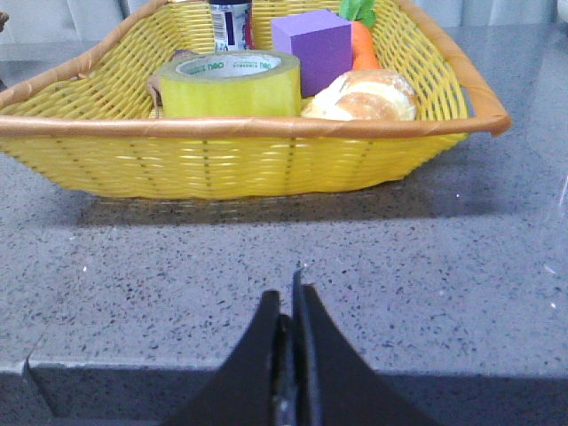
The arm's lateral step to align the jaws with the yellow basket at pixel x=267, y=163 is 1.2 centimeters to the left.
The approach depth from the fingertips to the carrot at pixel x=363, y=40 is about 37.1 centimeters.
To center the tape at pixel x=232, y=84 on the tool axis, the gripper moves 3.8 centimeters to the left and 4.2 centimeters up.
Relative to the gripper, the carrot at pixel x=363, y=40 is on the right.
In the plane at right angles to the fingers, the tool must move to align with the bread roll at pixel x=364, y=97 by 5.0 centimeters to the right and 3.5 centimeters up.
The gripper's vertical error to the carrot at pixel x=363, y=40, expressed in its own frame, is 6.9 centimeters up.
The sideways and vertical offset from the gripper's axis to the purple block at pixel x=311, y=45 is 2.1 centimeters to the right and 6.5 centimeters up.
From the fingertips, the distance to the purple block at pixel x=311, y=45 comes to 32.9 centimeters.
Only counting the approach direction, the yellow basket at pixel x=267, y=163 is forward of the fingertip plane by 14.7 centimeters.
